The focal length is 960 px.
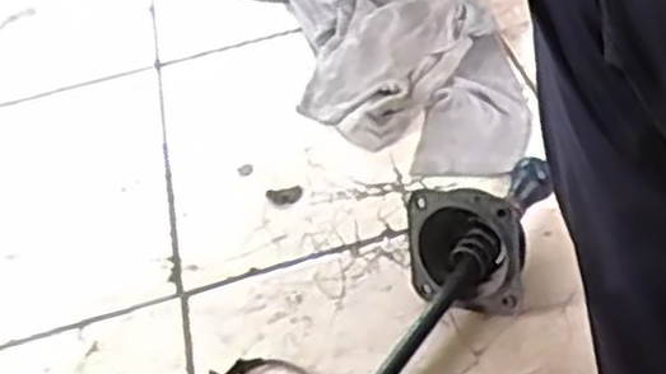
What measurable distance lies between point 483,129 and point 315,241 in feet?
0.694

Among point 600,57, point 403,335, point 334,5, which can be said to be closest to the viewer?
point 600,57

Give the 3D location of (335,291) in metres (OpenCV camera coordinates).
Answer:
(0.003, 0.093, 0.865)

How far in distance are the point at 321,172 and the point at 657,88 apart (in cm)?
56.3

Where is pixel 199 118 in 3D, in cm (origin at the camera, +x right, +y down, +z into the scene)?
(-14.7, -7.6, 108.4)

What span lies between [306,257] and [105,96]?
1.286ft

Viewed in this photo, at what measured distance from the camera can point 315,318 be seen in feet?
2.771

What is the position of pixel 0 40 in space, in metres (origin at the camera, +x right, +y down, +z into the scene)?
(-0.413, -0.185, 1.250)

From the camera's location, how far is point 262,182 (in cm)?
97.5

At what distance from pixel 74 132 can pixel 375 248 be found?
1.356ft

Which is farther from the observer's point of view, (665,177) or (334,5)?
(334,5)

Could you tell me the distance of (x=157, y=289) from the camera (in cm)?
89.9

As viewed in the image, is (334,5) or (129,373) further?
(334,5)

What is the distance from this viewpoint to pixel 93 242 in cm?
95.1

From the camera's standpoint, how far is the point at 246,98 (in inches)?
43.16

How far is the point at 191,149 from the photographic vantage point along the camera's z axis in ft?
3.416

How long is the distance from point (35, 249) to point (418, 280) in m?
0.375

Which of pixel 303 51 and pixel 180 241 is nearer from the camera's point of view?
pixel 180 241

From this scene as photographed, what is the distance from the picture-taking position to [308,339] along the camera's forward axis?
0.825m

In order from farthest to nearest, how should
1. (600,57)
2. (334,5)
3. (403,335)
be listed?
(334,5), (403,335), (600,57)

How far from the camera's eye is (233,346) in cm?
83.7

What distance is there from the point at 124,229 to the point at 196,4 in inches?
16.17

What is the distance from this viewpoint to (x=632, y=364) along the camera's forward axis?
49.3 centimetres
